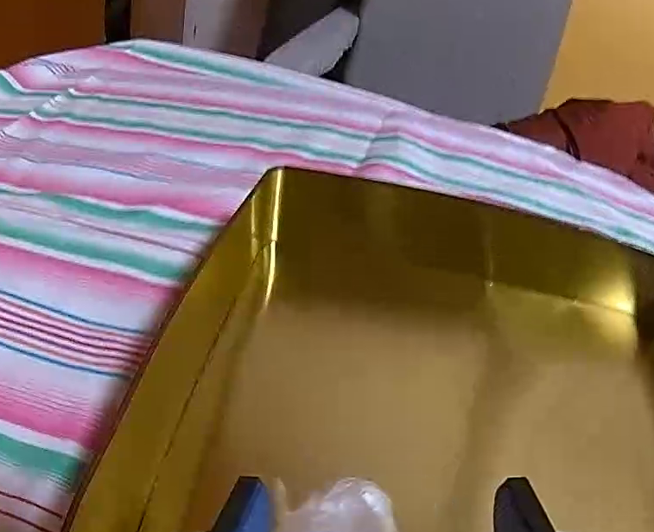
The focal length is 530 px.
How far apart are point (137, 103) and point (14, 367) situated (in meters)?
0.325

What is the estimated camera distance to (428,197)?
288mm

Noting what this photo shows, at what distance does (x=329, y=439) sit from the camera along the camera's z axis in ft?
0.691

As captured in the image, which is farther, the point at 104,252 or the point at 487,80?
the point at 487,80

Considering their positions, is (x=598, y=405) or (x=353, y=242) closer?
(x=598, y=405)

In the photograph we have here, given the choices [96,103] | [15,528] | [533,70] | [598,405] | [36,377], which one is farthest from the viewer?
[533,70]

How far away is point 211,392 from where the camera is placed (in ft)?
0.725

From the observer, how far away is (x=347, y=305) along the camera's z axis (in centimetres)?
27.7

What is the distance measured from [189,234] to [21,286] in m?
0.105

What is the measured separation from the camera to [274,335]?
254 mm

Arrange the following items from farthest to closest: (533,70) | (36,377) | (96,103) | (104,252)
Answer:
1. (533,70)
2. (96,103)
3. (104,252)
4. (36,377)

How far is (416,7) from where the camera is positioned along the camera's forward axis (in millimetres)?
919

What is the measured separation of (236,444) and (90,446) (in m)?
0.062

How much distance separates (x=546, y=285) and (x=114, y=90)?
17.44 inches

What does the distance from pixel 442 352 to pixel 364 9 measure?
872 millimetres

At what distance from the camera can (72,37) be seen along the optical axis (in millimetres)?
844

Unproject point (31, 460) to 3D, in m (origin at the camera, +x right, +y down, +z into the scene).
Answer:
(-0.123, 0.073, 0.182)

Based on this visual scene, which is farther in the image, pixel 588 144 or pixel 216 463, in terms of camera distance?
pixel 588 144

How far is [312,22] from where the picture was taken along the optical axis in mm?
1038

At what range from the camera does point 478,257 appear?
0.299 metres

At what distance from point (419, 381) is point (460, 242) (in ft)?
0.308

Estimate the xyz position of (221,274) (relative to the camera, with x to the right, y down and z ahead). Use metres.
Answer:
(-0.047, 0.003, 0.235)

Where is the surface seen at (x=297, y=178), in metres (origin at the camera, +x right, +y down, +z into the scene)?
(-0.017, -0.048, 0.291)
